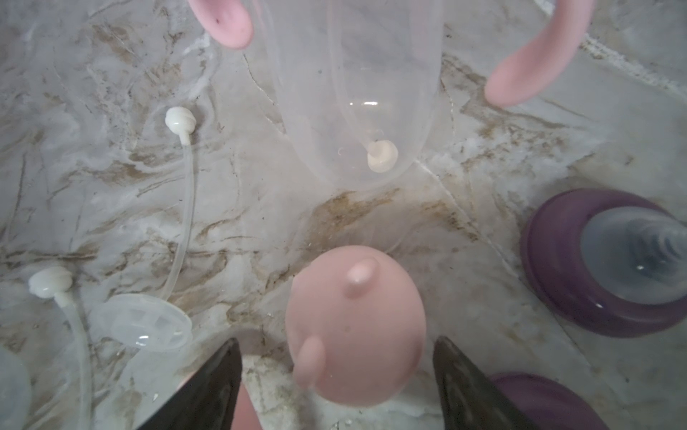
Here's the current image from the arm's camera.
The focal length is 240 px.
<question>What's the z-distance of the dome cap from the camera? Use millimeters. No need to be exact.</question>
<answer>89</answer>
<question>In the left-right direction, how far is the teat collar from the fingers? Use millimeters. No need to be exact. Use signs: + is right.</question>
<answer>103</answer>
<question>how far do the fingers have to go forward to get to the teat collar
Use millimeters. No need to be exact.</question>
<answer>32</answer>
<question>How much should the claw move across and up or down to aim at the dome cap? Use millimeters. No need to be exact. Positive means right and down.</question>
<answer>(6, -13)</answer>
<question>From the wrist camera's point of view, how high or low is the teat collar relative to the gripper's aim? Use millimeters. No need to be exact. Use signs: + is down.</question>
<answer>-18</answer>
